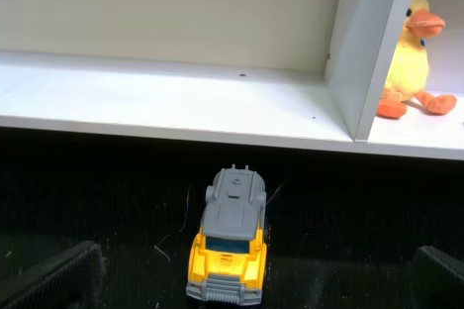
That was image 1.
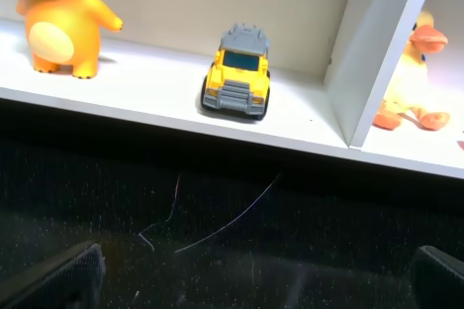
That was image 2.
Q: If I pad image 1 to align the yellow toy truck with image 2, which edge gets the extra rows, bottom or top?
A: bottom
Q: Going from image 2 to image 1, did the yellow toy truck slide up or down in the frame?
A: down
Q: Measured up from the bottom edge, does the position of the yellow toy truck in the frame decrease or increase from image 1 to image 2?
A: increase
